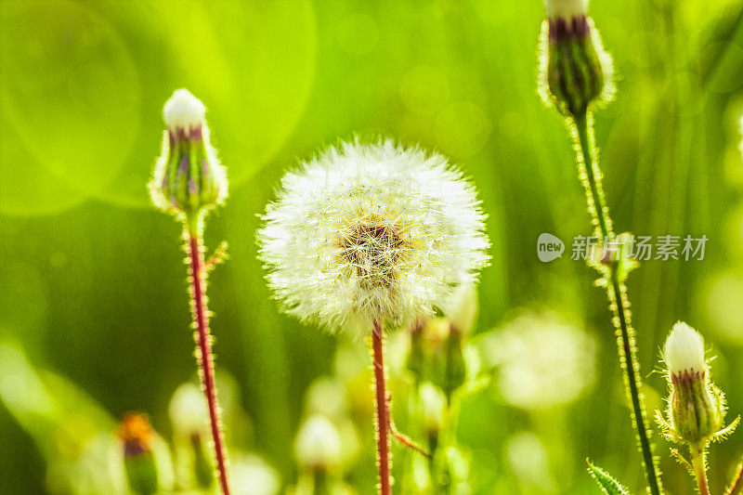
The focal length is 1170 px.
Q1. What's the distance to the surface at (x=520, y=420) from the camera position? Report lengths in metres.
A1. Somewhere near 0.300 meters.

Q2. Work out how far the green flower bud at (x=187, y=162) is from the camera's viewpoint. Report lengths in metres.
A2. About 0.200 meters.

Q3. Depth check: which is nearer the camera, the white dandelion puff at (x=371, y=236) or the surface at (x=667, y=15)?
A3. Going with the white dandelion puff at (x=371, y=236).

Q4. The surface at (x=188, y=118) — depth? Report lengths in metres.
A4. Estimated at 0.199 meters.

Q5. How far off is the surface at (x=168, y=182) from whoever took this picture? Report lengths in metres.
A5. I'd estimate 0.201 meters.

Q6. What's the 3D distance the white dandelion puff at (x=371, y=236) to the surface at (x=168, y=182)? Report lengths in metres.
A6. My estimate is 0.037 meters.

Q7. How far from the green flower bud at (x=187, y=162) is the surface at (x=520, y=420)? Report lengths in metres.
A7. My estimate is 0.135 meters.

